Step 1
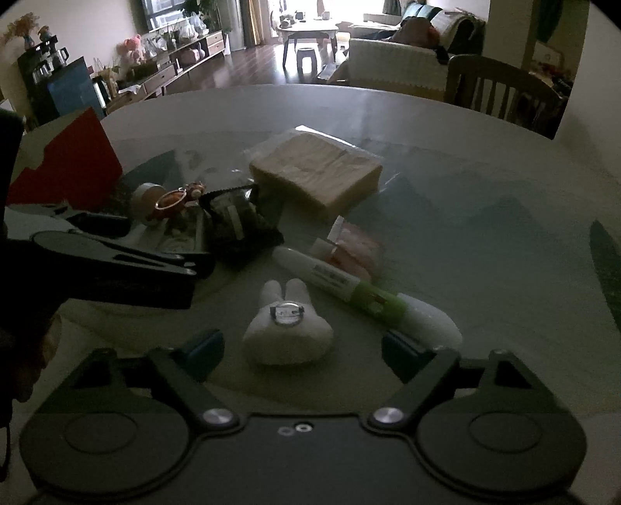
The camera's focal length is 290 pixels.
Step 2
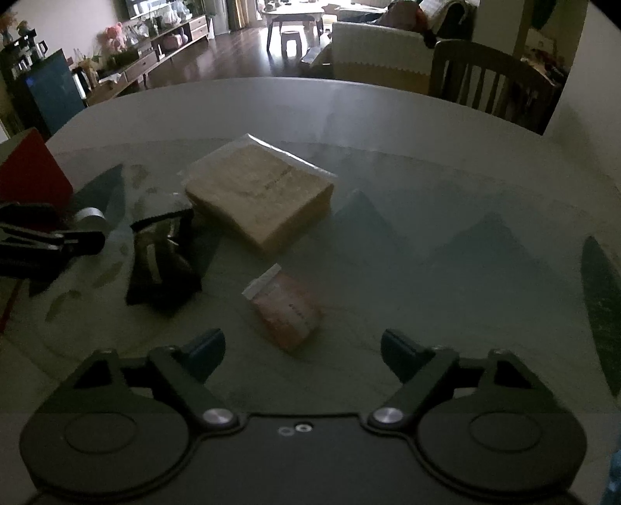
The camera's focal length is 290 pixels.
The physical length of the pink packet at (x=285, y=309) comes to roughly 1.7 inches.
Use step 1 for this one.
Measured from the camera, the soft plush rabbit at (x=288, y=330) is 6.2 inches away.
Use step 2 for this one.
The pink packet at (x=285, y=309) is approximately 1.2 inches in width.
